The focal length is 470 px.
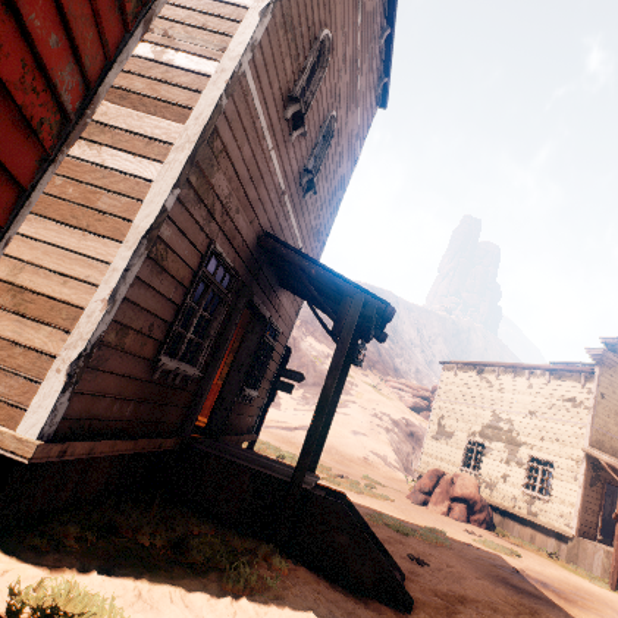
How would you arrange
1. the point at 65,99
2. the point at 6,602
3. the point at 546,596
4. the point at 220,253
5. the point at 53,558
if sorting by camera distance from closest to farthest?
the point at 65,99
the point at 6,602
the point at 53,558
the point at 220,253
the point at 546,596

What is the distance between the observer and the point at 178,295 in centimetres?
545

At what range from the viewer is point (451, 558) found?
11.2 m

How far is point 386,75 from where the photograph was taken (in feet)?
40.8

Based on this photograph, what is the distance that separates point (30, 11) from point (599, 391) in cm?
2185

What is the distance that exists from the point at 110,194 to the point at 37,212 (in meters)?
0.65

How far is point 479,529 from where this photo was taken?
19004 millimetres

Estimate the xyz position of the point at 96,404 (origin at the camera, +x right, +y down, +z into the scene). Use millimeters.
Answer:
(-1909, 832, 4692)

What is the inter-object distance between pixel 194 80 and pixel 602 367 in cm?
2014

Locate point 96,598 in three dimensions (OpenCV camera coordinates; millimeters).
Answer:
(-1339, 1830, 3472)

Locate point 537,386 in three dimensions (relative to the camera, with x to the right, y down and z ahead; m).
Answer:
(10.64, 3.54, 21.25)

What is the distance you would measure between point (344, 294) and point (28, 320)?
3955 mm

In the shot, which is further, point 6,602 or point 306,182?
point 306,182

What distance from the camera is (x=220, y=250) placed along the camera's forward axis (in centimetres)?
604

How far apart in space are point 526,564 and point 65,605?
14.7m

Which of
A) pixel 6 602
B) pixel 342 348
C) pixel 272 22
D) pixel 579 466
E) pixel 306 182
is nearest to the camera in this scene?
pixel 6 602

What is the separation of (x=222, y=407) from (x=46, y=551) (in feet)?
14.9

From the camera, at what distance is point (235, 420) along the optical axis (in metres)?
9.83

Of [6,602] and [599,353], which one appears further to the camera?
[599,353]

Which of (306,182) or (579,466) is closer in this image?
(306,182)

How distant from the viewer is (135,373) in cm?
517

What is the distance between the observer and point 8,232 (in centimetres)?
246

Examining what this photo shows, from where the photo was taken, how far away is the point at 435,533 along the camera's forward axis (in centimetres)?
1414
